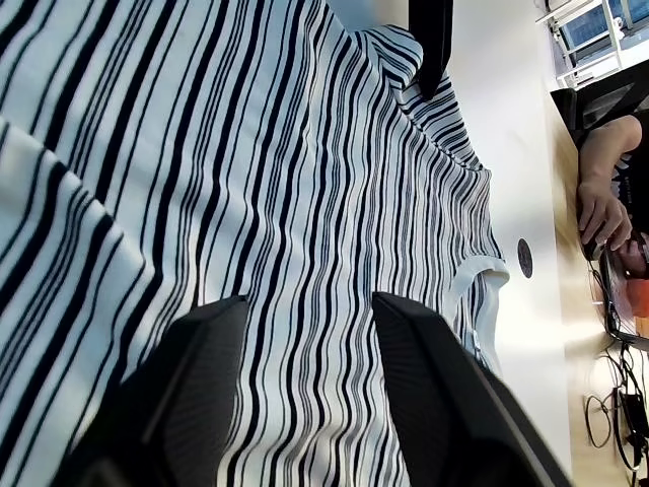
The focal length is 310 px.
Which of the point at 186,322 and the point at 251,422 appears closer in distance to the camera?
the point at 186,322

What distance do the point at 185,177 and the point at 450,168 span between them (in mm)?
236

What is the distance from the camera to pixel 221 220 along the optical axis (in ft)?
0.44

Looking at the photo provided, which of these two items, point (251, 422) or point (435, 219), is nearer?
point (251, 422)

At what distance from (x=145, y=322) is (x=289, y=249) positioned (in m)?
0.07

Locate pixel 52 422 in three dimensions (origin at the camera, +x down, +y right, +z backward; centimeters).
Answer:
(4.7, -8.0, -9.0)

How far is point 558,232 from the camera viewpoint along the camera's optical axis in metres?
0.49

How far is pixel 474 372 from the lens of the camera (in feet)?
0.20

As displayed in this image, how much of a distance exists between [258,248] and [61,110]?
0.08 m

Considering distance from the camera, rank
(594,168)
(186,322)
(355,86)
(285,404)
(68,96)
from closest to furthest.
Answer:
(186,322)
(68,96)
(285,404)
(355,86)
(594,168)

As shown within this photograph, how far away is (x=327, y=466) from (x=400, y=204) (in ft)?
0.56

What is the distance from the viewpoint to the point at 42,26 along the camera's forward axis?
0.10 meters

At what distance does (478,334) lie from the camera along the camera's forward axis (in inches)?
10.83

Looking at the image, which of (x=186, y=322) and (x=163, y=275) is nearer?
(x=186, y=322)

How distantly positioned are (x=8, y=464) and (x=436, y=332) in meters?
0.12

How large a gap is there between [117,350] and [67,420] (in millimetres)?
23

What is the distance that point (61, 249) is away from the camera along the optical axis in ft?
0.32

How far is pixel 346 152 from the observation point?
7.67 inches

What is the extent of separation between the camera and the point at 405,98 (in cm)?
23.9

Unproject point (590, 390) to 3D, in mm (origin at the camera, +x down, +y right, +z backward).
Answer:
(199, 428, -487)

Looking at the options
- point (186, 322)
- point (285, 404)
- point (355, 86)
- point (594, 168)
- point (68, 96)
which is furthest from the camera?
point (594, 168)

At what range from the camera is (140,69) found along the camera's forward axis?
120 mm

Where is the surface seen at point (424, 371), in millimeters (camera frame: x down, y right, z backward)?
(22, 21, -64)
